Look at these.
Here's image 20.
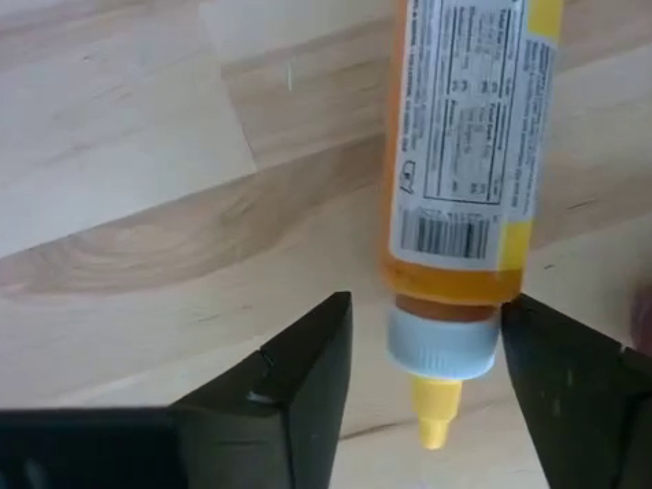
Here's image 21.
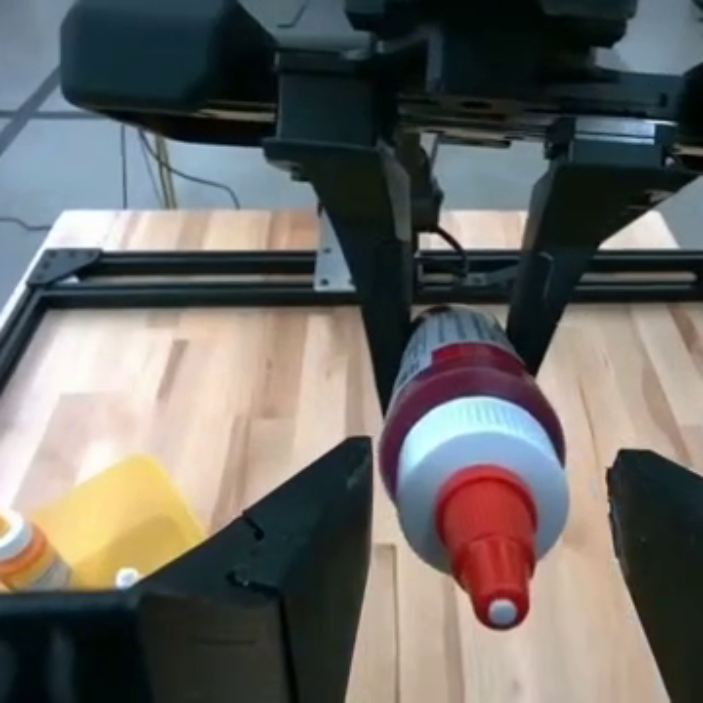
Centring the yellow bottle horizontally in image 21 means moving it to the right.
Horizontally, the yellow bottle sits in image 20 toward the right.
